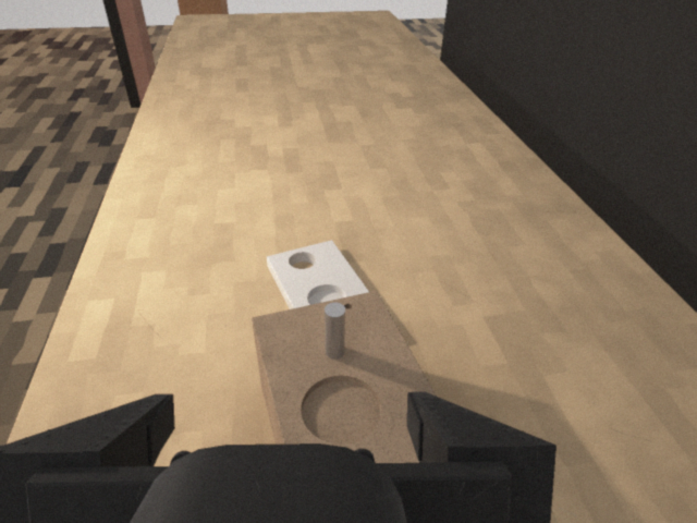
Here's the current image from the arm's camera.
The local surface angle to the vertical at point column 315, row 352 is 90°.
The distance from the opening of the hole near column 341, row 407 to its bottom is 5 millimeters.
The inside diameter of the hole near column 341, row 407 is 46 millimeters.
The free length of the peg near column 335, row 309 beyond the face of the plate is 37 millimeters.
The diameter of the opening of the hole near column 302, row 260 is 27 millimeters.
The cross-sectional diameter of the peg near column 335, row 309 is 12 millimeters.
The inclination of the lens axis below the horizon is 38°.
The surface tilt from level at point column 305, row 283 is 0°.
